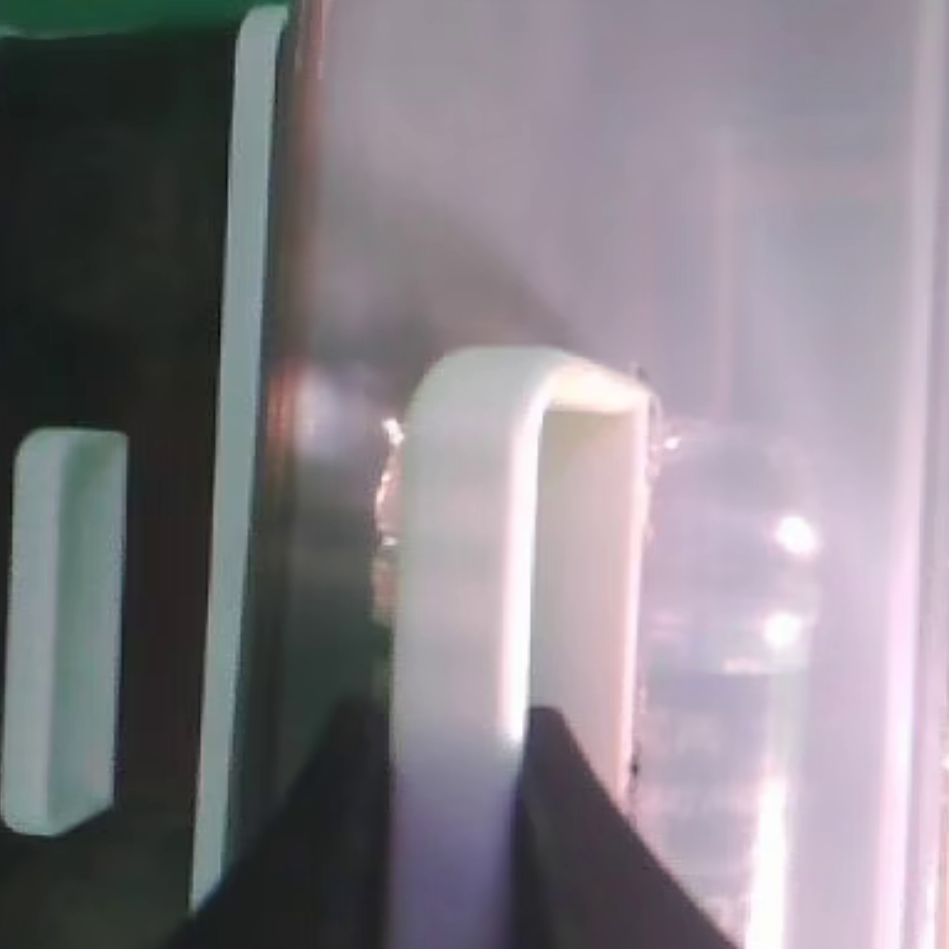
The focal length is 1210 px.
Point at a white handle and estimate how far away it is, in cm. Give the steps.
Location: (65, 563)
Edges: (56, 834), (72, 430)
Size in pixels = √((72 − 56)² + (834 − 430)²) = 404 px
Actual size ≈ 8.5 cm
Distance from the camera = focal length × actual size ÷ size in pixels = 1210 × 8.5 ÷ 404 = 25.5 cm
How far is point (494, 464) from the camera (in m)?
0.10
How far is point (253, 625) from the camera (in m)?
0.27
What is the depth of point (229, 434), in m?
0.27
